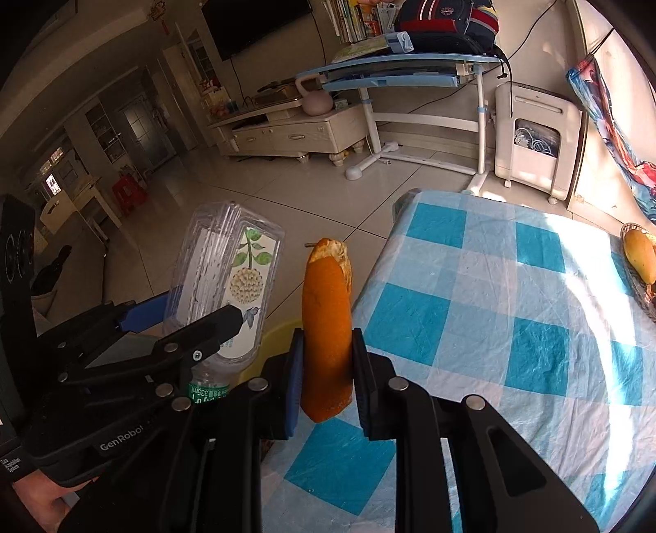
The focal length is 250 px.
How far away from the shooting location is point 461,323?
0.542 feet

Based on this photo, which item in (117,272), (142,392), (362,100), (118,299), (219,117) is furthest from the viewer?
(219,117)

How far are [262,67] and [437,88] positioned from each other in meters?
1.42

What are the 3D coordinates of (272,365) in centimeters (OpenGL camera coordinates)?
(-2.2, -3.5, -9.2)

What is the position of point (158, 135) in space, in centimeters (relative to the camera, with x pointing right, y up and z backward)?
(-321.0, 262.8, -339.5)

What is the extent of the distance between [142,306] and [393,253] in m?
0.21

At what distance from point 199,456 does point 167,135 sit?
5273 mm

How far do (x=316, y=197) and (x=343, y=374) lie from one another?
1154 mm

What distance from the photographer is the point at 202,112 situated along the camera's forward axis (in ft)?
9.39

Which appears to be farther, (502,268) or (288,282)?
(288,282)

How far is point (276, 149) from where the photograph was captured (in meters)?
1.55

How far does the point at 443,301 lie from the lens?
180 mm

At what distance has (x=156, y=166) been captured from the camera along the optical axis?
3.54 meters

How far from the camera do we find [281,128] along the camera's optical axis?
135.5cm

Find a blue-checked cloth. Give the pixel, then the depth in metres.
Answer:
(512, 306), 0.158 metres

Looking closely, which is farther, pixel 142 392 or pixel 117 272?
pixel 117 272

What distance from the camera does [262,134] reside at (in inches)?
60.36

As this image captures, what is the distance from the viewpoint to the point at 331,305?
0.12 metres

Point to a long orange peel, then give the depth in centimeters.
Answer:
[325, 328], 10.9 centimeters
